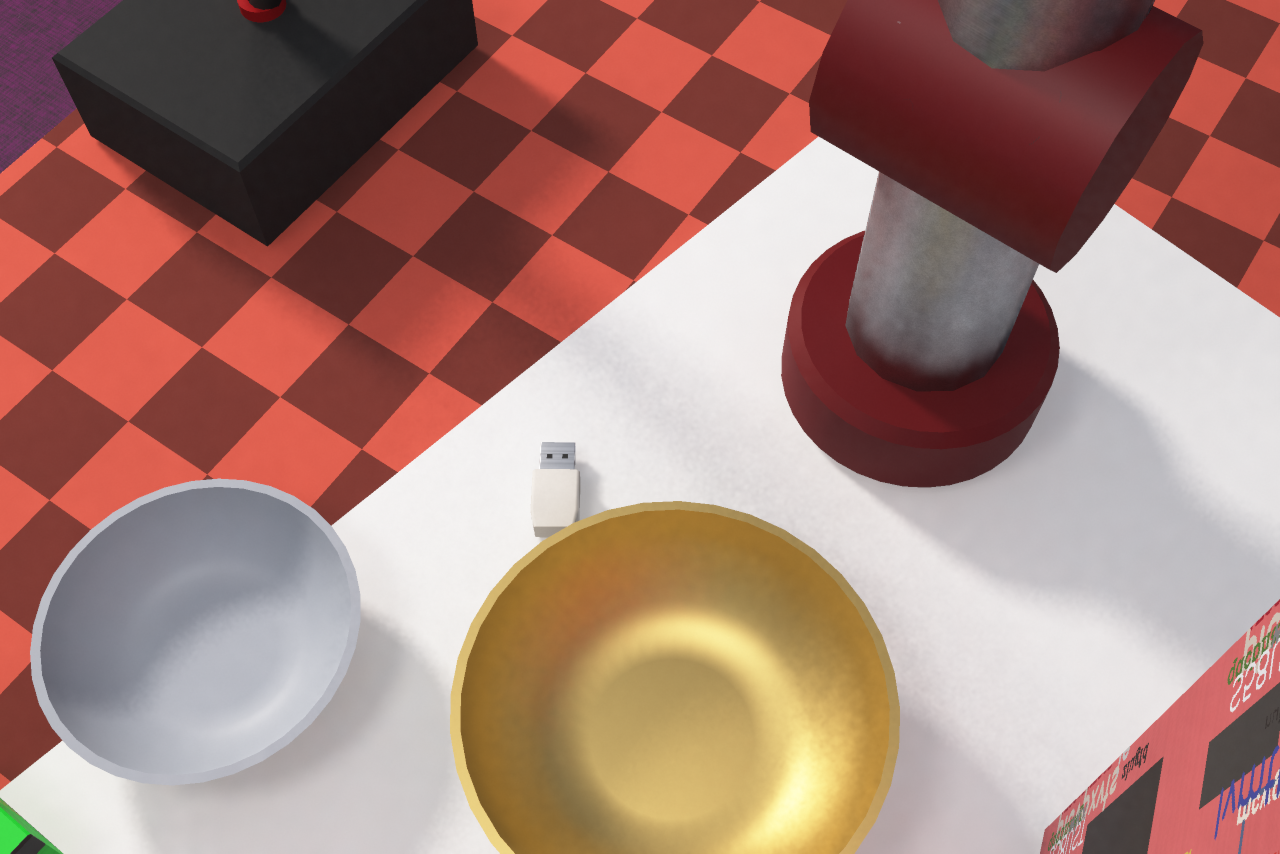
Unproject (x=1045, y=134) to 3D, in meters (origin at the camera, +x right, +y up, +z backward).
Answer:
(0.098, 0.071, -0.339)

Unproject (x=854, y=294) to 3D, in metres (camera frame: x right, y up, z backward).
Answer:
(0.070, 0.043, -0.454)

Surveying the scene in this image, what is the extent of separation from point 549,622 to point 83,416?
0.190m

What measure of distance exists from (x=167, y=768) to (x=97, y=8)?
1.668m

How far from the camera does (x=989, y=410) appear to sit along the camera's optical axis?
456 mm

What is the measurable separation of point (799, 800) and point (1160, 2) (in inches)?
15.22

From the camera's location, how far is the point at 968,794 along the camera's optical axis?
1.406 ft

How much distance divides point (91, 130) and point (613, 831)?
344 millimetres

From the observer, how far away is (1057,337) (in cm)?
47.4

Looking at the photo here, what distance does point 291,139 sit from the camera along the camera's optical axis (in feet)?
1.671

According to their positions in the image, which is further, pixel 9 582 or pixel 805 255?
pixel 805 255

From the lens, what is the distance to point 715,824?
420 mm

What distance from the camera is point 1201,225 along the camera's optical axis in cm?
54.0

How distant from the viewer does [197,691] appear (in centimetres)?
44.0

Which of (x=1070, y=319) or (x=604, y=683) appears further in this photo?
(x=1070, y=319)

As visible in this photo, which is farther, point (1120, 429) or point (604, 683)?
point (1120, 429)

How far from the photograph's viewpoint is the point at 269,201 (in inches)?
20.38

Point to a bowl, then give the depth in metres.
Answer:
[195, 632], 0.450 metres
